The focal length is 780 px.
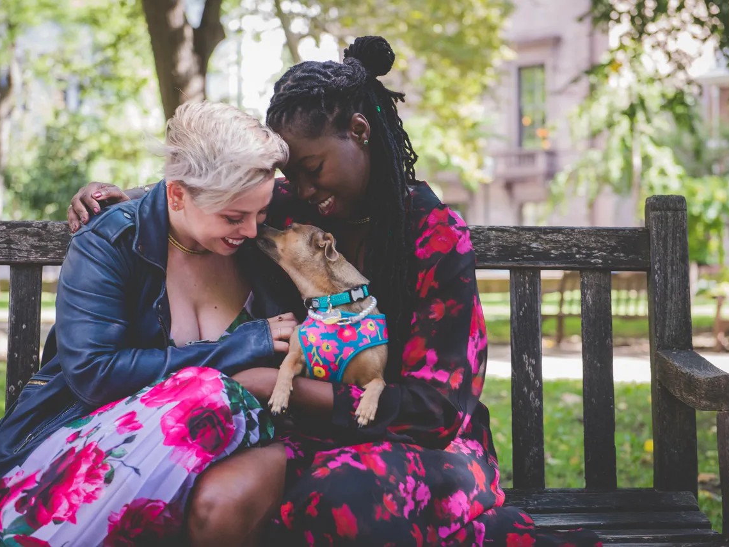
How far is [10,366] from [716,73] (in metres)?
36.7

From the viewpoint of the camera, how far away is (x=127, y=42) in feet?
44.6

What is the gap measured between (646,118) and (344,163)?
21.7ft

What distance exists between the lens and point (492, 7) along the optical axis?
13.7 meters

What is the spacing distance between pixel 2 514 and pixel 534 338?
195 centimetres

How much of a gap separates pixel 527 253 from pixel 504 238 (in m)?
0.11

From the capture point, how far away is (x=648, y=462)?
534 cm

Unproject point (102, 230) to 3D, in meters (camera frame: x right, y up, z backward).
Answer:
(-0.84, 0.14, -2.50)

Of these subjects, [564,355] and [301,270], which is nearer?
[301,270]

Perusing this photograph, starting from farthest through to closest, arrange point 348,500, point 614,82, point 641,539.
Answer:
point 614,82 > point 641,539 > point 348,500

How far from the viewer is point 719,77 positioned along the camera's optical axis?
3372cm

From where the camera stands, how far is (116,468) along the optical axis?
79.8 inches

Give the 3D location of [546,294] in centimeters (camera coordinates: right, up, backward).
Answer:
(468, -53, -2002)

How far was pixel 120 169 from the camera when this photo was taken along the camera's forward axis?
1906 centimetres

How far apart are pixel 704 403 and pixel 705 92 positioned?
34774mm

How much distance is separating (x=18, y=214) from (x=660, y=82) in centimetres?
2274

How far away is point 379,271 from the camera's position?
8.99ft

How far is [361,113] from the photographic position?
2668 millimetres

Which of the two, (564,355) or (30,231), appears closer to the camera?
(30,231)

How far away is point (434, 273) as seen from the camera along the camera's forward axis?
8.50 feet

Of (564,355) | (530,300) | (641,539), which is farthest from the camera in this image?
(564,355)

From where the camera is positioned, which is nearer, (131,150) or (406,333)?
(406,333)

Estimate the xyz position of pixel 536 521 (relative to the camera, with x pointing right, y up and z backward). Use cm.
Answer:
(59, -85, -269)
